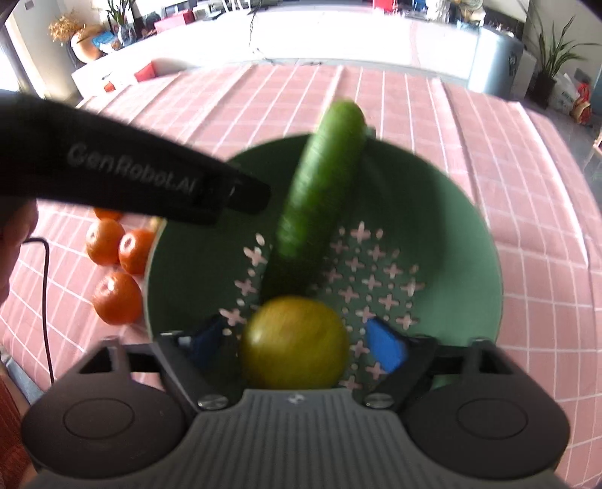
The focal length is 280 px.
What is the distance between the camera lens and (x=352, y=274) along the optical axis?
0.710 ft

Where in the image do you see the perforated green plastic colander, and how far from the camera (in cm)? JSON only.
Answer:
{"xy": [444, 210], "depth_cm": 16.3}

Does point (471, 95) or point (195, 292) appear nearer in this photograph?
point (195, 292)

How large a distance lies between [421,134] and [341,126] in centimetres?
21.9

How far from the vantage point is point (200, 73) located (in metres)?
0.460

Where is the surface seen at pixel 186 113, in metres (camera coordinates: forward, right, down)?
(0.374, -0.170, -0.217)

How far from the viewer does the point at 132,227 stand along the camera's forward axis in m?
0.265

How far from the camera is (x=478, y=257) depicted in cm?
13.8

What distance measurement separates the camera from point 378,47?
1180 millimetres

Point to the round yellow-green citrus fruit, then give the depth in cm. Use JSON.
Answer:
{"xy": [295, 342], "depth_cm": 10.9}

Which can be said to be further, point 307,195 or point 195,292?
point 195,292

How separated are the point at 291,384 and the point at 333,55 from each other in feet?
5.482

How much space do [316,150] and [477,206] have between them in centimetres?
19.3

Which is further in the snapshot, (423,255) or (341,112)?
(423,255)

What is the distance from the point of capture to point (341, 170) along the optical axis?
0.144m

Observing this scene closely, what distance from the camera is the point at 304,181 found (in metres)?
0.148

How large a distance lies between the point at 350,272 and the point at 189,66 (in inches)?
75.48

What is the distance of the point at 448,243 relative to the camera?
0.544ft

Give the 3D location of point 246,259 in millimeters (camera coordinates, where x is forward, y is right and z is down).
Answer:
(221, -40, 5)
